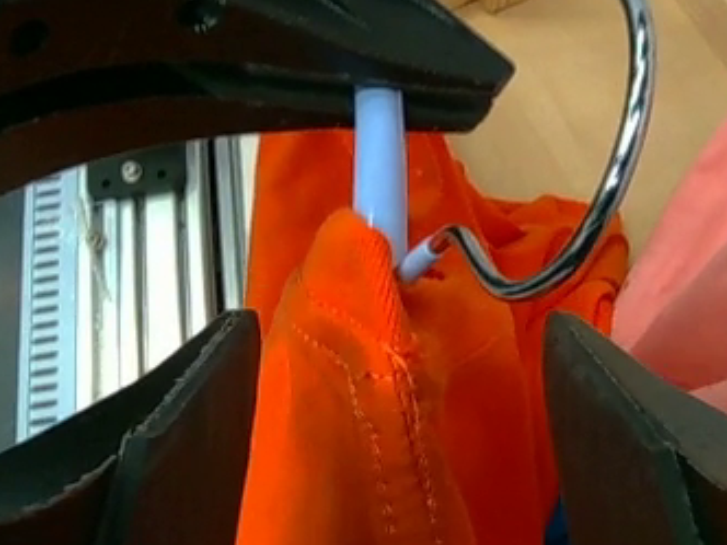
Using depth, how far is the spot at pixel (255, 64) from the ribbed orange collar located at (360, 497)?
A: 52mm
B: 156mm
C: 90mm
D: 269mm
C: 90mm
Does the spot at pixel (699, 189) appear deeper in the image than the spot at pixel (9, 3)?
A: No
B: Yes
B: Yes
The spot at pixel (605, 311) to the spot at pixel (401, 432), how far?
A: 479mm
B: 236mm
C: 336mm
C: 336mm
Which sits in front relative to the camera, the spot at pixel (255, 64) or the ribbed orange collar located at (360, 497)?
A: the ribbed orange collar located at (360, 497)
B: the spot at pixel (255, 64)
A: the ribbed orange collar located at (360, 497)
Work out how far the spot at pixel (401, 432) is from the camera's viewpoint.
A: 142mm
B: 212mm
A: 142mm
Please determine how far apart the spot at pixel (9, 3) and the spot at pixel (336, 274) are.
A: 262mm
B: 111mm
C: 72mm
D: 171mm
C: 72mm
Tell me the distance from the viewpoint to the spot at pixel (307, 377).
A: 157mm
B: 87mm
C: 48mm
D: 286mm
A: 157mm
